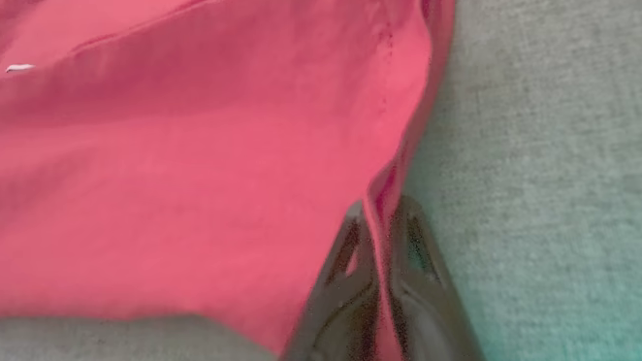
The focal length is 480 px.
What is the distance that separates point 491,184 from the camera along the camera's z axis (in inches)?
3.68

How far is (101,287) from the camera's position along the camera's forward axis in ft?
0.40

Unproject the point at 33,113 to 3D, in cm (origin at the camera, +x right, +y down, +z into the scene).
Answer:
(-9.1, -2.1, 16.1)

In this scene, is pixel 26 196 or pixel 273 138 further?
pixel 26 196

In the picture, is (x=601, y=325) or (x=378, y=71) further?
(x=378, y=71)

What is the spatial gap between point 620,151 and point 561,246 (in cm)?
2.2

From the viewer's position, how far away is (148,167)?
0.443ft

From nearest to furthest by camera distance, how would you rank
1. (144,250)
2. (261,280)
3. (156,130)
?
(261,280) → (144,250) → (156,130)

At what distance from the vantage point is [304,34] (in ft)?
0.39

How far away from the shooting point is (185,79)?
0.14m

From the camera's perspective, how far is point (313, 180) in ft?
0.36

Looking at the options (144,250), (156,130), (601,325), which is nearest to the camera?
(601,325)

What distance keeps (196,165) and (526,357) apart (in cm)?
9.1

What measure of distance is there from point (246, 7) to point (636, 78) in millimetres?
92

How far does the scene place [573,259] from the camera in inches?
3.18

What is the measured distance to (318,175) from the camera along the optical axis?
111 mm

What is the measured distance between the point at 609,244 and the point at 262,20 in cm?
9.4

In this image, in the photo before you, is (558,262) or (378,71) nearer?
(558,262)

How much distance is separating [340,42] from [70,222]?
8.8 cm

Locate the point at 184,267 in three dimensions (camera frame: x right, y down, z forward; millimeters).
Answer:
(-31, 20, 113)

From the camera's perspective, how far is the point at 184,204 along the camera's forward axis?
0.405 ft

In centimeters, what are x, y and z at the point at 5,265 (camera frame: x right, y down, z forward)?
(-8.7, 2.4, 14.2)
